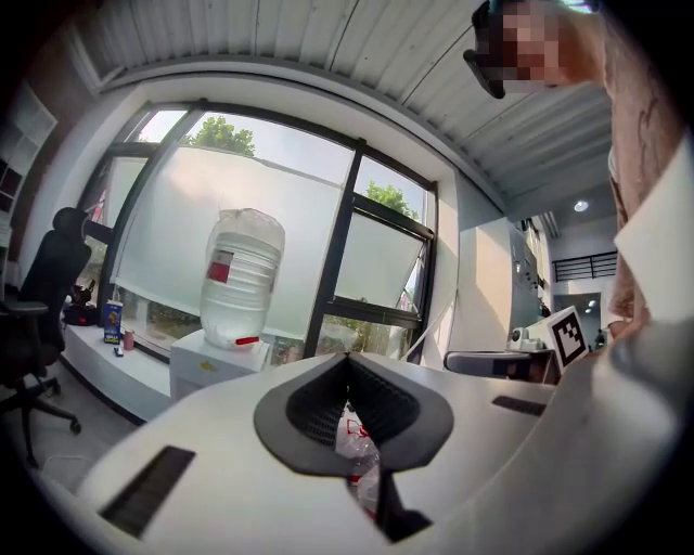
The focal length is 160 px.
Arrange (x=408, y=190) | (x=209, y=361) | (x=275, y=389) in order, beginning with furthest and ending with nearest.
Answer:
1. (x=408, y=190)
2. (x=209, y=361)
3. (x=275, y=389)

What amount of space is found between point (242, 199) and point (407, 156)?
5.013 ft

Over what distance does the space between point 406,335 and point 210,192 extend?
199.8 centimetres

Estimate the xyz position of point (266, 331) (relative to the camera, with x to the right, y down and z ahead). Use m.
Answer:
(-0.518, 0.369, 0.988)

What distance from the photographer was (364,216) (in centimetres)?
128.9

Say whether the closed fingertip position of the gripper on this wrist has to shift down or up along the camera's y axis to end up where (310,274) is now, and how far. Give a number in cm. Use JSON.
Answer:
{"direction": "up", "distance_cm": 5.6}

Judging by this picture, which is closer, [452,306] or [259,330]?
[259,330]

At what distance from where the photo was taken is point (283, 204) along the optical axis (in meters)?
1.088

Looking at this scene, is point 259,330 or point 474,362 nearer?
point 474,362

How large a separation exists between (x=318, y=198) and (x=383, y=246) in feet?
2.115

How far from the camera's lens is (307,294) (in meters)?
1.088

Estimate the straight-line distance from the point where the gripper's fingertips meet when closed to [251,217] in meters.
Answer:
0.536

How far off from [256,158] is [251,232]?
41.18 inches

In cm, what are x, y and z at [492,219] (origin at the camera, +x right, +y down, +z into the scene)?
(180.1, -68.1, 154.8)

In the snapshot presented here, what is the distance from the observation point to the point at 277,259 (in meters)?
0.573

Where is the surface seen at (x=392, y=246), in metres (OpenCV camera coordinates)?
(0.401, -0.245, 1.367)

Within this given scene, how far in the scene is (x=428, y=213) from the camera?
1.555 meters

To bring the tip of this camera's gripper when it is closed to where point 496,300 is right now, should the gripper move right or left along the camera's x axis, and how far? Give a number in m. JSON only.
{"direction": "right", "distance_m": 0.934}

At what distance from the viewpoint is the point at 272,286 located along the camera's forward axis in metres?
0.579

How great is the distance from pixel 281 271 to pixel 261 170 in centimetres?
80.3

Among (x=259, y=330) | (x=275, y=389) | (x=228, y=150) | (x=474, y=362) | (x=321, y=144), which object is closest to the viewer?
(x=275, y=389)

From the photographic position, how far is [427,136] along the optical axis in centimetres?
114.8

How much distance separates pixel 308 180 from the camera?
3.814 ft

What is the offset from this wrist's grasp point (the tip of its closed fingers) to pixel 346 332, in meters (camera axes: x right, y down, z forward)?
(0.002, 0.389, 1.117)

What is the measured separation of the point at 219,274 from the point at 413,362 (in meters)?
1.485

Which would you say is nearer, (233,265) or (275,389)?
(275,389)

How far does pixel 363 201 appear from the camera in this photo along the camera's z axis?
1.241 metres
